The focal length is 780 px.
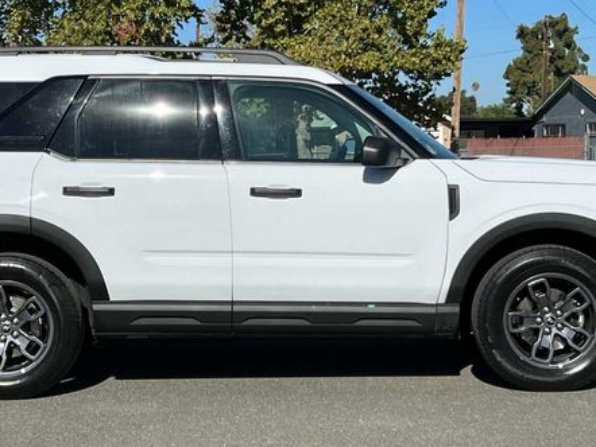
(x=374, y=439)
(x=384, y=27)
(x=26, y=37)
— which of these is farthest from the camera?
(x=26, y=37)

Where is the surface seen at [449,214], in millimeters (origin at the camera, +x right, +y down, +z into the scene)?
(915, -54, 4757)

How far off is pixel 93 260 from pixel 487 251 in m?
2.38

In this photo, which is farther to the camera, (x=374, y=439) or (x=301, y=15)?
(x=301, y=15)

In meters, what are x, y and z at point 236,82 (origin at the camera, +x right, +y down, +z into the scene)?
(-0.38, -0.88, 4.88)

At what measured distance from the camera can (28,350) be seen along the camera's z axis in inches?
188

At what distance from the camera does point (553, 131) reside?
4419cm

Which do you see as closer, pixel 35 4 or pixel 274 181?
pixel 274 181

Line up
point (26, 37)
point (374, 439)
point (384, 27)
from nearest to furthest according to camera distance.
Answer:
point (374, 439)
point (384, 27)
point (26, 37)

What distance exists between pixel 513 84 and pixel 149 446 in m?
76.5

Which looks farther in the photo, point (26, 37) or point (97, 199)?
point (26, 37)

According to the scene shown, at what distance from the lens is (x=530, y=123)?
46.9m

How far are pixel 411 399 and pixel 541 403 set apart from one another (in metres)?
0.76

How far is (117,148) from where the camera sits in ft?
15.6

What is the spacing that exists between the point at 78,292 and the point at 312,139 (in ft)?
5.67

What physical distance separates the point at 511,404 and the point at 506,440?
618 mm

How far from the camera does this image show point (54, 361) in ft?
15.5

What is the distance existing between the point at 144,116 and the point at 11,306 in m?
1.42

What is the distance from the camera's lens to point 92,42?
19.1m

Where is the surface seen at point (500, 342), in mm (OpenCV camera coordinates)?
(1239, 728, 4857)

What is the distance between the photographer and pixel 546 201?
478 cm

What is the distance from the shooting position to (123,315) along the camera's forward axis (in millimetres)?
4725

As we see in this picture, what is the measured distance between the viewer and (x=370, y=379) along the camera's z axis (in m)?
5.23
